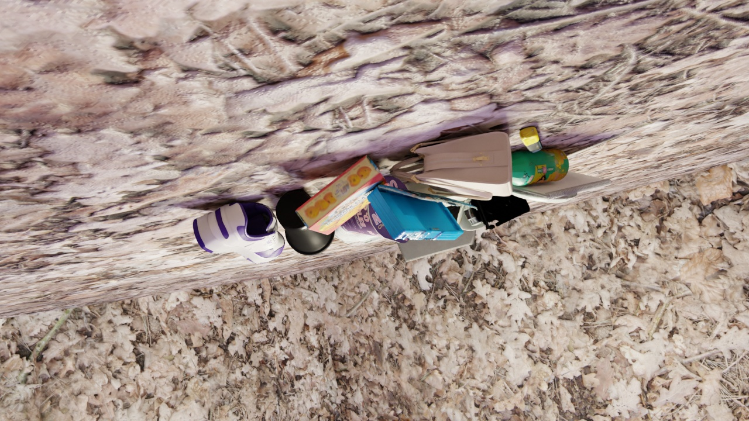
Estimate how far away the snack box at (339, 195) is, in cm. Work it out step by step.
Edges: (306, 226), (378, 169)
Physical size parallel to the image plane ≈ 15.3 cm
Size in pixels = √((378 − 306)² + (226 − 169)²) = 92 px
Focal length ≈ 540 px
Distance = focal length × physical size ÷ size in pixels = 540 × 15.3 ÷ 92 = 89.8 cm
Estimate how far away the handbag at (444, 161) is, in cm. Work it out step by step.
Edges: (391, 170), (511, 148)
Physical size parallel to the image plane ≈ 20.1 cm
Size in pixels = √((511 − 391)² + (170 − 148)²) = 122 px
Distance = focal length × physical size ÷ size in pixels = 540 × 20.1 ÷ 122 = 89.0 cm
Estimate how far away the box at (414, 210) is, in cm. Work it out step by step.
Edges: (368, 200), (462, 231)
Physical size parallel to the image plane ≈ 17.3 cm
Size in pixels = √((462 − 368)² + (231 − 200)²) = 99 px
Distance = focal length × physical size ÷ size in pixels = 540 × 17.3 ÷ 99 = 94.4 cm
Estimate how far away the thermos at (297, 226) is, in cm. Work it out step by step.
Edges: (283, 194), (319, 252)
Physical size parallel to the image plane ≈ 13.6 cm
Size in pixels = √((319 − 283)² + (252 − 194)²) = 68 px
Distance = focal length × physical size ÷ size in pixels = 540 × 13.6 ÷ 68 = 108.0 cm
